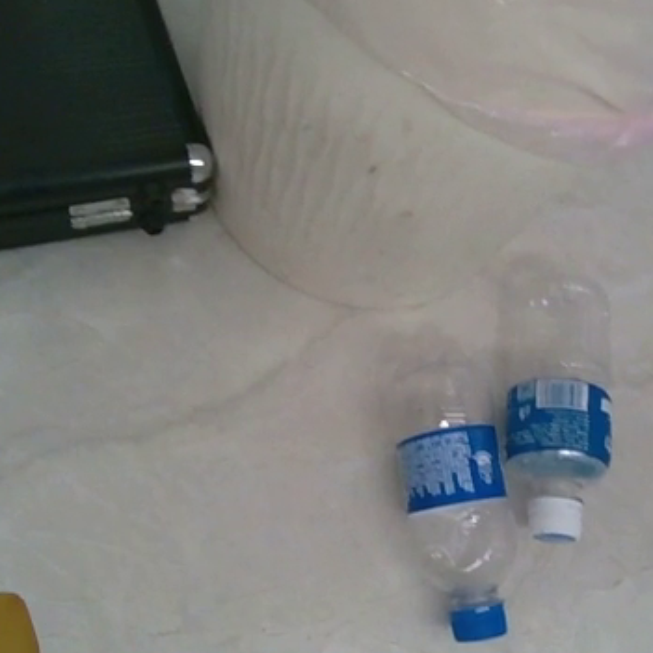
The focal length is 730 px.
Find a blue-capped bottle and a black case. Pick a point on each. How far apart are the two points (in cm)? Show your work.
Blue-capped bottle: pixel (451, 464), depth ≈ 39.6 cm
Black case: pixel (0, 103), depth ≈ 38.3 cm
Difference across the image ≈ 30.6 cm
Depth difference = 39.6 − 38.3 = 1.3 cm
Total distance = √(difference across the image² + depth difference²) = √(30.6² + 1.3²) = 30.6 cm
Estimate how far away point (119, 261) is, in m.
0.438
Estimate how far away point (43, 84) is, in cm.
39.5
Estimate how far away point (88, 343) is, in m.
0.415
